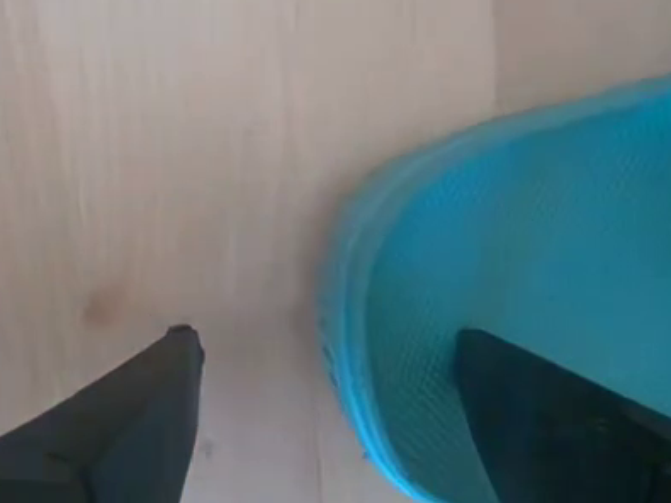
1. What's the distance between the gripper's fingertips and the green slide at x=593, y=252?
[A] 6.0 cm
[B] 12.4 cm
[A] 6.0 cm
